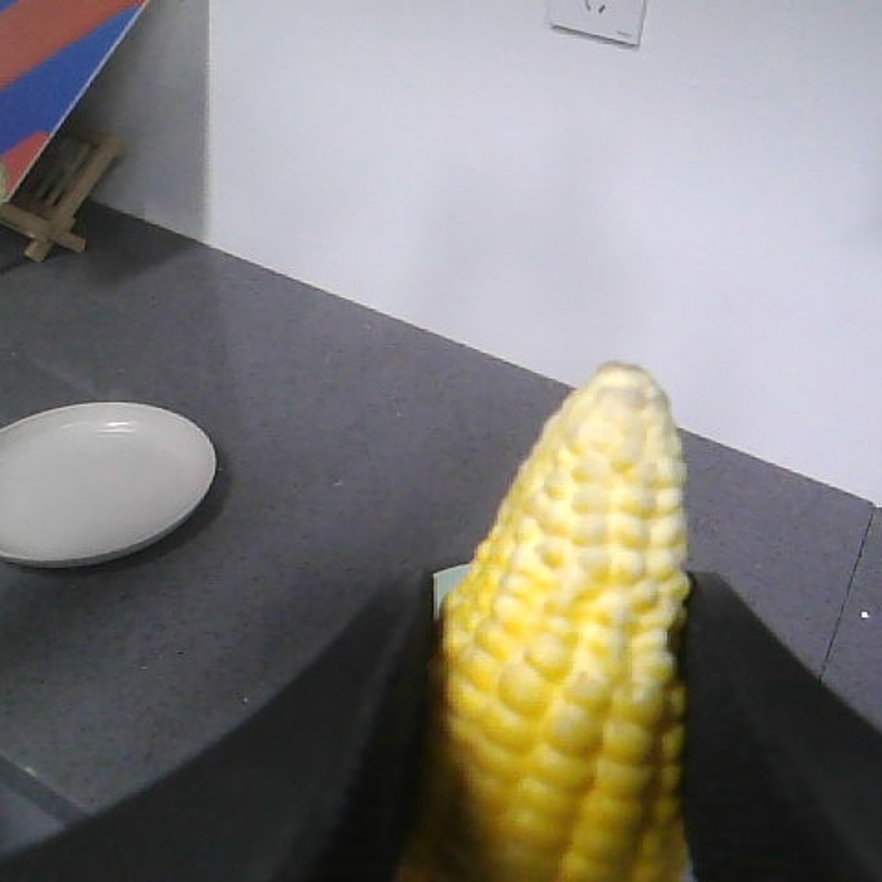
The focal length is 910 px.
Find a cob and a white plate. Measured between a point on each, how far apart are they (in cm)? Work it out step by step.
Cob: at (552, 763), depth ≈ 10.1 cm
White plate: at (83, 482), depth ≈ 77.0 cm
Gap across the image ≈ 39.6 cm
Depth gap = 77.0 − 10.1 = 66.9 cm
Straight-line distance = √(gap across the image² + depth gap²) = √(39.6² + 66.9²) = 77.7 cm
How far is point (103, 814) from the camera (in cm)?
6.5
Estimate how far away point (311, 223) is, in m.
1.060
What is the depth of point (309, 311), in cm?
106.4
